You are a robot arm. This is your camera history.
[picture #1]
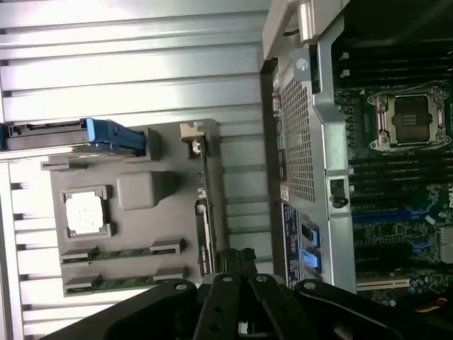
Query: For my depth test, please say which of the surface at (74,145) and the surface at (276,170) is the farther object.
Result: the surface at (276,170)
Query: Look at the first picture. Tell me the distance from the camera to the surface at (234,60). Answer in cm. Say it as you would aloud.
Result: thirty-six centimetres
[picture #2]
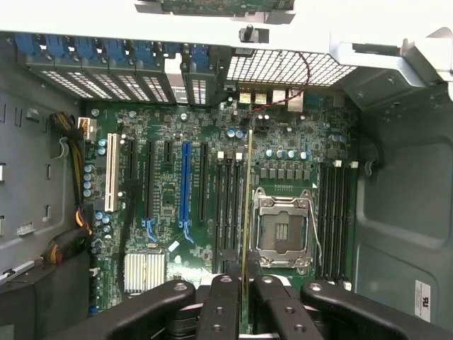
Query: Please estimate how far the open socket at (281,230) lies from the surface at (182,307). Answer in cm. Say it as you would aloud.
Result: twenty-five centimetres
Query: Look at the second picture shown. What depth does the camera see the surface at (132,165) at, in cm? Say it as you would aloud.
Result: thirty-two centimetres
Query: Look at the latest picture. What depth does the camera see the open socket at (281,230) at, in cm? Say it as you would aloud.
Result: thirty-three centimetres
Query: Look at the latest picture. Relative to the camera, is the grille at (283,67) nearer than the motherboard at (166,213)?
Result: yes
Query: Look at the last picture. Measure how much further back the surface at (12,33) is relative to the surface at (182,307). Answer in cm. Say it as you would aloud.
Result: nine centimetres
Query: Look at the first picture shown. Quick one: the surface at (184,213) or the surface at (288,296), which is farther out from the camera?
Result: the surface at (184,213)
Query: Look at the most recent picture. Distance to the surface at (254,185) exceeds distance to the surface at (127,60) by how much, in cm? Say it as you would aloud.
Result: twelve centimetres
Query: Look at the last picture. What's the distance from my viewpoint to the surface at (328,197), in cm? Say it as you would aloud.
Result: thirty-three centimetres
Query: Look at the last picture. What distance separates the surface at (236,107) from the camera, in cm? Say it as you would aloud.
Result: thirty-three centimetres
